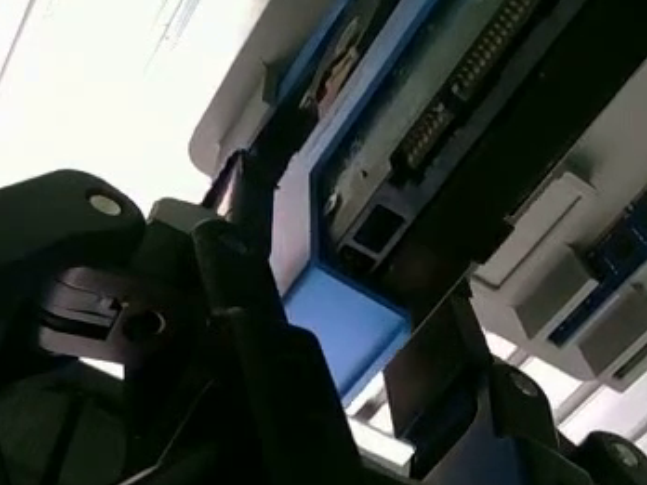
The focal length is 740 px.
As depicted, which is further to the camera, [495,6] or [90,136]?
[90,136]

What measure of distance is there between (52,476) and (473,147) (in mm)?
1267

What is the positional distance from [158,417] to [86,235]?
0.091 feet

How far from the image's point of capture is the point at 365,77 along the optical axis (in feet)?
0.490

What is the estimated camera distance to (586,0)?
106 millimetres

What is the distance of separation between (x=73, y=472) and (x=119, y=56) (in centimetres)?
116.7

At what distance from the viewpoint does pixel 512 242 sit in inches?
11.21

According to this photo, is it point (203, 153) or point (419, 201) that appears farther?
point (203, 153)

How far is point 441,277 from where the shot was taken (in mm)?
127

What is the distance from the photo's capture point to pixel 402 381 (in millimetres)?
144

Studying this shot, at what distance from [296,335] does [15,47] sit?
21.0cm

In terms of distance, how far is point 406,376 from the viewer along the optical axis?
0.472ft

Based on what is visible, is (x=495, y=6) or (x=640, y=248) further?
(x=640, y=248)

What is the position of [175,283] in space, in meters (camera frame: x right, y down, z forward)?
(-0.022, 0.006, 0.109)

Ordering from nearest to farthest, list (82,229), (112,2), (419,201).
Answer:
(82,229)
(419,201)
(112,2)

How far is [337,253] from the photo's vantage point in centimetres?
12.5

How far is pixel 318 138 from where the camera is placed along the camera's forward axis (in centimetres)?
16.1

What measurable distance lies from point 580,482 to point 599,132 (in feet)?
0.655

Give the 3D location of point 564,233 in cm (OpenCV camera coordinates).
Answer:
(9.3, -0.3, 28.9)

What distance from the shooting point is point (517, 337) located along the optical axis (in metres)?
0.315

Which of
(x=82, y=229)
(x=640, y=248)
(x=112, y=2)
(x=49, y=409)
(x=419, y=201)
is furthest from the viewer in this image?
(x=49, y=409)

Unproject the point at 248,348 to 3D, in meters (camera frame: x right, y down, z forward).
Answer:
(-0.009, 0.013, 0.090)

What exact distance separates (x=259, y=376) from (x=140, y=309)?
0.029m
